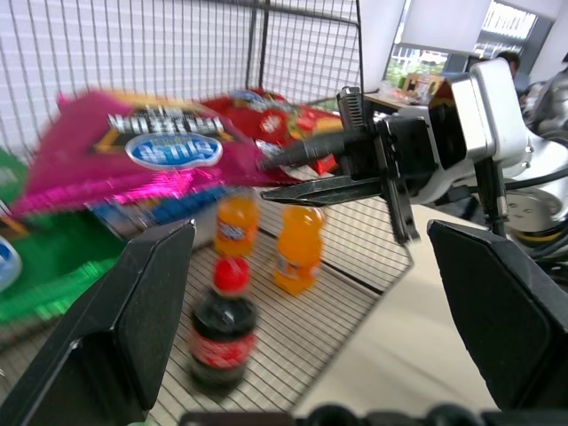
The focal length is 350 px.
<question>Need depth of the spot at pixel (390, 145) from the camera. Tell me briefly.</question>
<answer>About 21.0 cm from the camera.</answer>
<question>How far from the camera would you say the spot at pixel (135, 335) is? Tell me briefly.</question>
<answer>6.5 cm, roughly.</answer>
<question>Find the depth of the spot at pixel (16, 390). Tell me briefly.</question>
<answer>Around 5.3 cm.</answer>
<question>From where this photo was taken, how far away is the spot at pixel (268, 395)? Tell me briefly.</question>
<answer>Maybe 34.6 cm.</answer>
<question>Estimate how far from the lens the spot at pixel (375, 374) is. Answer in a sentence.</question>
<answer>The spot at pixel (375, 374) sits about 38.4 cm away.</answer>
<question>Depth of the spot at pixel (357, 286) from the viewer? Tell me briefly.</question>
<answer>50.0 cm, roughly.</answer>
